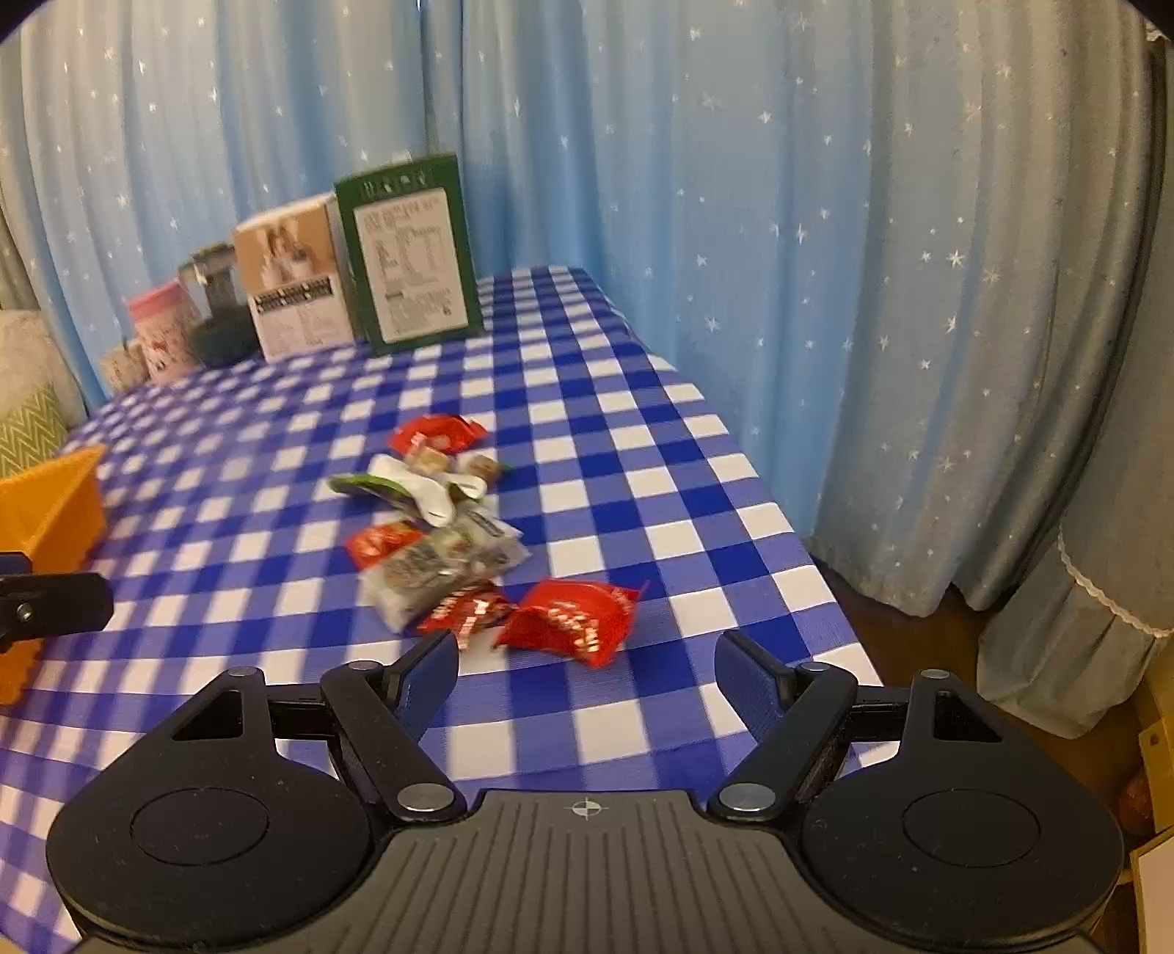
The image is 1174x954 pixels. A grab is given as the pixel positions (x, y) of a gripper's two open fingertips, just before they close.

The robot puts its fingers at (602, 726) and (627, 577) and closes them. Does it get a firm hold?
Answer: Yes

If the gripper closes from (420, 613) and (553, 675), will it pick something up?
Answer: No

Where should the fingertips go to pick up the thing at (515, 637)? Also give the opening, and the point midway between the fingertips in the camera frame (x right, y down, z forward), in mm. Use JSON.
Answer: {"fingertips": [[527, 693], [607, 572]], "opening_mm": 79, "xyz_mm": [-7, 57, 255]}

